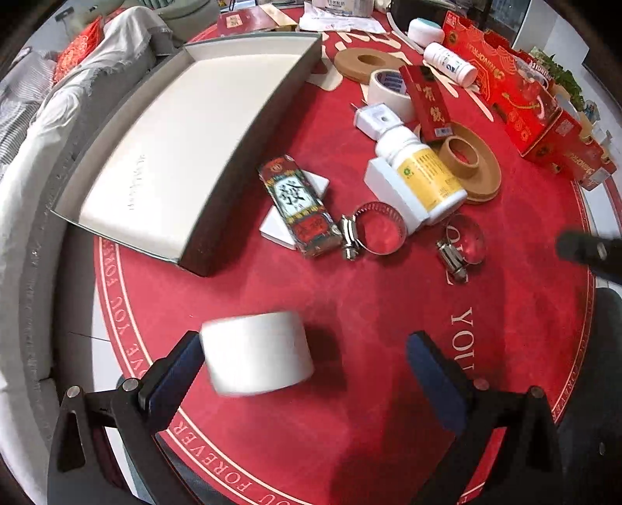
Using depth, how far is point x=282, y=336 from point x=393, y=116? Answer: approximately 0.174 m
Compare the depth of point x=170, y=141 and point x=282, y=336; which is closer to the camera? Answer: point x=282, y=336
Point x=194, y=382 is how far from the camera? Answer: approximately 0.124 m
